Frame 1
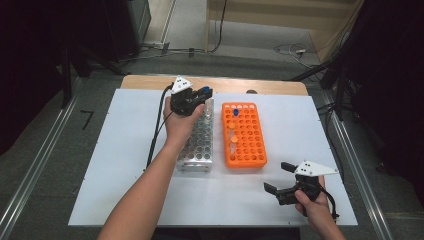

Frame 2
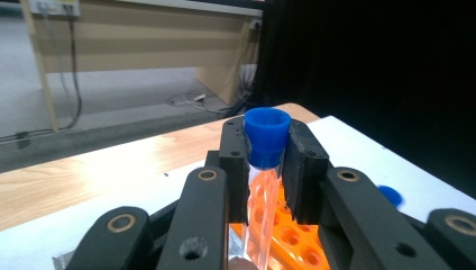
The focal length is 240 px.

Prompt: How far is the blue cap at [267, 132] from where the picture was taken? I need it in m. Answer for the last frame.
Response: Judging by eye, the blue cap at [267, 132] is 0.096m from the camera.

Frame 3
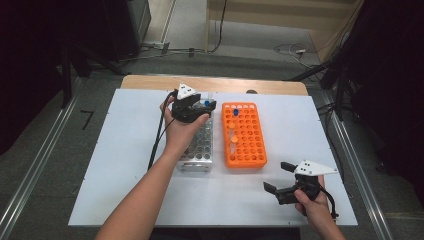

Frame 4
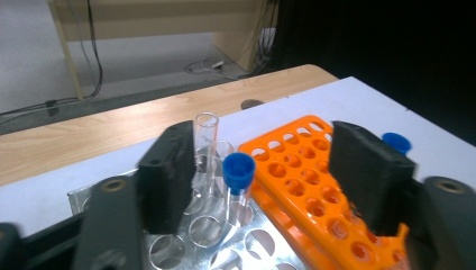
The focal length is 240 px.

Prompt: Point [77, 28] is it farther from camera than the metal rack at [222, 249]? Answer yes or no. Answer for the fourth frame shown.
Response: Yes

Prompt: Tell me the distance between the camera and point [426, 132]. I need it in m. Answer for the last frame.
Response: The picture puts point [426, 132] at a depth of 0.396m.

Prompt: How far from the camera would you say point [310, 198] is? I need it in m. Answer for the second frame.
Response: Measured from the camera, point [310, 198] is 0.083m away.

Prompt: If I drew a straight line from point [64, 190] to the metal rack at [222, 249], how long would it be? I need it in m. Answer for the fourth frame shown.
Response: Point [64, 190] and the metal rack at [222, 249] are 0.180m apart.

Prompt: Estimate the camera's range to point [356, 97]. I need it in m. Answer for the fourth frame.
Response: From the lens, point [356, 97] is about 0.449m away.

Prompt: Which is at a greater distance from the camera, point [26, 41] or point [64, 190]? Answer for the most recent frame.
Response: Between point [26, 41] and point [64, 190], the more distant from the lens is point [26, 41].

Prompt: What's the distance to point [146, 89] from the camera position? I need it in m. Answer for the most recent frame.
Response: The distance between the lens and point [146, 89] is 1.565m.

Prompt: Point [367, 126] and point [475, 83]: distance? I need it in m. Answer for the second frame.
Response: The distance of point [367, 126] from point [475, 83] is about 0.375m.

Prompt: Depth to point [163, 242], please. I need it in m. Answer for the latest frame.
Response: Point [163, 242] is at a depth of 0.135m.

